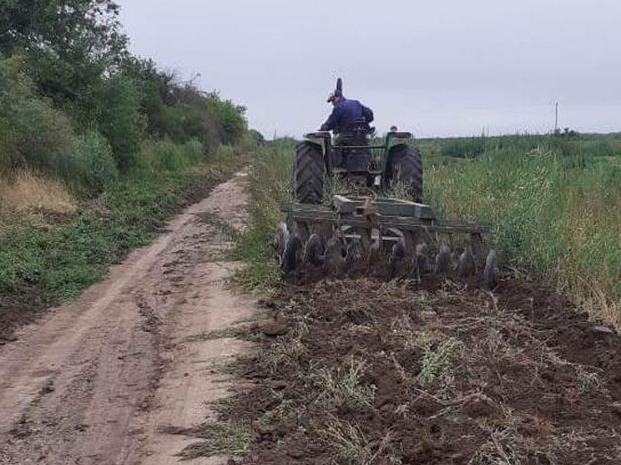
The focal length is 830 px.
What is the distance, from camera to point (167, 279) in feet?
31.9

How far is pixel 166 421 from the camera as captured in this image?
5008 mm

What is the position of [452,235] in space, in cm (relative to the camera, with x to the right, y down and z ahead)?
(155, 4, 908)

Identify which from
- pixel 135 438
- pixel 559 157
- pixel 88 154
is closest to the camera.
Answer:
pixel 135 438

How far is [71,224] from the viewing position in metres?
13.1

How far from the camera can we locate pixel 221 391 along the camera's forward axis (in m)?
5.50

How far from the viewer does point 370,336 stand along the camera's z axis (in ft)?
20.3

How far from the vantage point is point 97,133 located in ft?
70.5

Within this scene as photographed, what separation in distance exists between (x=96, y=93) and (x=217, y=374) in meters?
18.3

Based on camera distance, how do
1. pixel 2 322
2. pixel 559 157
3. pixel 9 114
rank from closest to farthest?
pixel 2 322 → pixel 559 157 → pixel 9 114

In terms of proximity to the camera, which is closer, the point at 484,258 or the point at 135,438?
the point at 135,438

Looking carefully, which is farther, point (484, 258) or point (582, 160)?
point (582, 160)

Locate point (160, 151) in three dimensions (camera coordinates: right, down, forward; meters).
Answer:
(-5.25, -2.86, 29.22)

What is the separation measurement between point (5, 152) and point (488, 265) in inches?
416

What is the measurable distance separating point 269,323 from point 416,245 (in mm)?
1849

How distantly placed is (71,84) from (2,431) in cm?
1859

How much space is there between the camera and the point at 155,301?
27.9 feet

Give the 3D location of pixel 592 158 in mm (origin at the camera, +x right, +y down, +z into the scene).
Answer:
(4583, -1202, 13452)

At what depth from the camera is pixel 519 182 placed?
31.2 ft

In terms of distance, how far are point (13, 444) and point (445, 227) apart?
4913 mm

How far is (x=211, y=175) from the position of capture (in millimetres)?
30658

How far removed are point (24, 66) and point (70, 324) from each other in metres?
14.4

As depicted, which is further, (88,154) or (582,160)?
(88,154)
